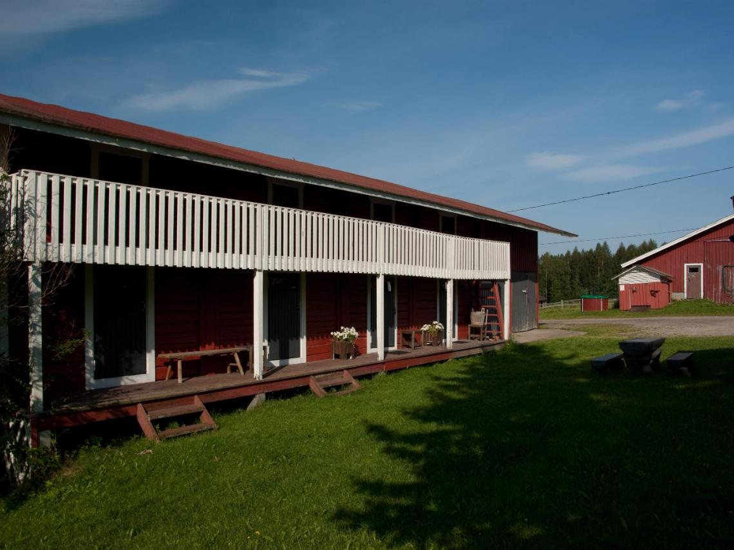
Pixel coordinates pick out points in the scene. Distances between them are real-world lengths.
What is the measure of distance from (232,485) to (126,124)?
320 inches

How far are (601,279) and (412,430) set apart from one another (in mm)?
68593

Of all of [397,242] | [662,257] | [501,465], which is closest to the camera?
[501,465]

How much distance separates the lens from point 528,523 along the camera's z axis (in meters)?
4.82

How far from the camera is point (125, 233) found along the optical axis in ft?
25.8

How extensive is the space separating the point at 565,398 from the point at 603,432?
215 centimetres

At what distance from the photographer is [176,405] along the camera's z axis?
27.8ft

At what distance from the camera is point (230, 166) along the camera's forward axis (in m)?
9.23

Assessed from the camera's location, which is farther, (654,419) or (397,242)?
(397,242)

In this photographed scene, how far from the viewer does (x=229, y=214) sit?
30.2 feet

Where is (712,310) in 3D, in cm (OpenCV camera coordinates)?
(1772, 181, 2885)

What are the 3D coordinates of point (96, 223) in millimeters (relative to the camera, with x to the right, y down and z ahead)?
(-3862, -734, 7932)

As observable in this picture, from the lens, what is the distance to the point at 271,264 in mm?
9897

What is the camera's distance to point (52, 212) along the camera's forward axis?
7160mm

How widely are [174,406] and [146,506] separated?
2947mm

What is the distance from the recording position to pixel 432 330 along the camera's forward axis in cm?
1573

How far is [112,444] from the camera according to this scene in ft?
25.3

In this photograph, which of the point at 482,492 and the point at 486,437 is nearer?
the point at 482,492

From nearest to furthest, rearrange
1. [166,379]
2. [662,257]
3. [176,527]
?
[176,527] < [166,379] < [662,257]

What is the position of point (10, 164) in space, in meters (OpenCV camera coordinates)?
(-5.12, -1.59, 7.97)

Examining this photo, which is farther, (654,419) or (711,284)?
(711,284)

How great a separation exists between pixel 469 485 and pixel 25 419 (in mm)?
5305

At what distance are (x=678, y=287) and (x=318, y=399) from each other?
31.0 m
